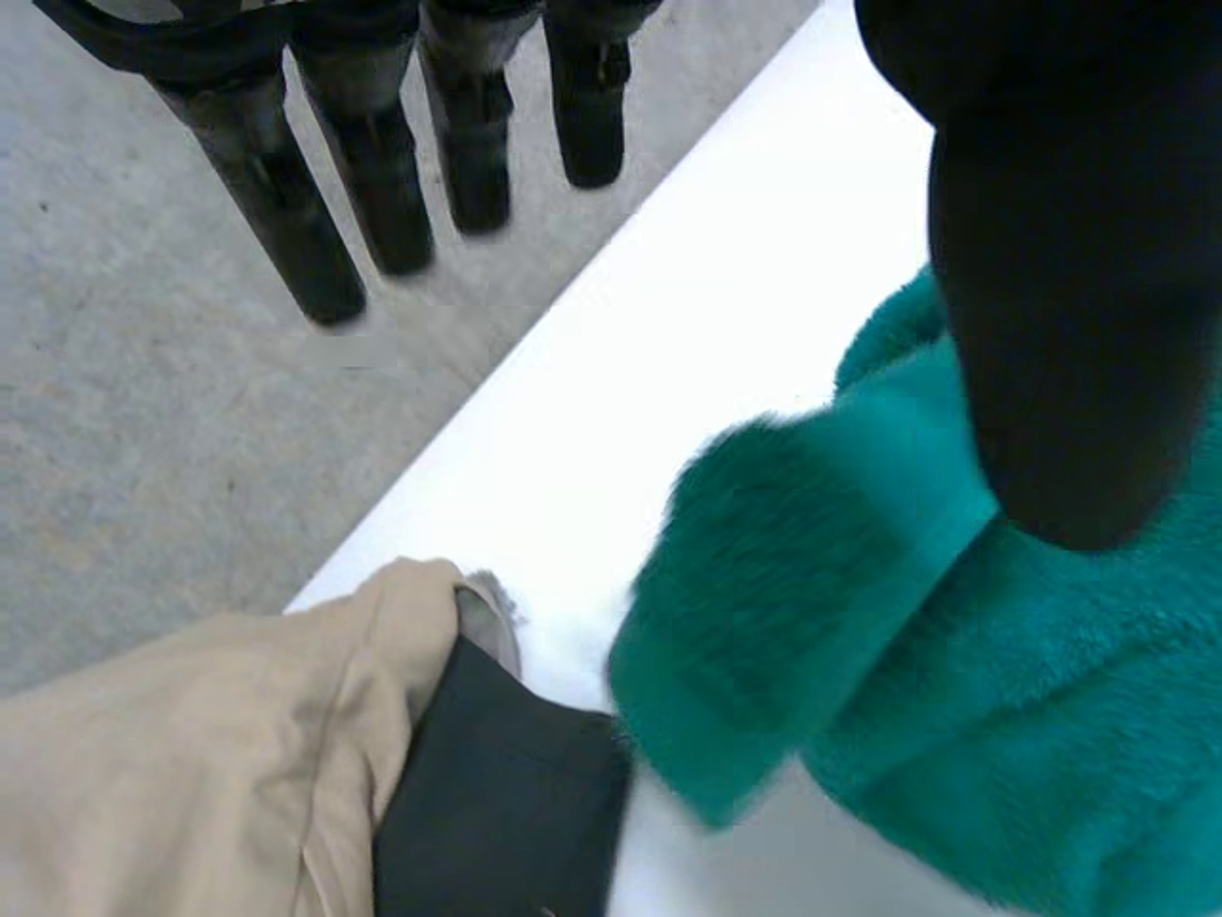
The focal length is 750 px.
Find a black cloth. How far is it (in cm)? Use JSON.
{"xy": [503, 820], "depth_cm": 25.9}
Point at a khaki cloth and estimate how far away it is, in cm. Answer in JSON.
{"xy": [205, 774], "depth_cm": 25.6}
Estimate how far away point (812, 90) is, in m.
0.667
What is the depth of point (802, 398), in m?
0.364
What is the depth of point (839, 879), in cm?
21.0
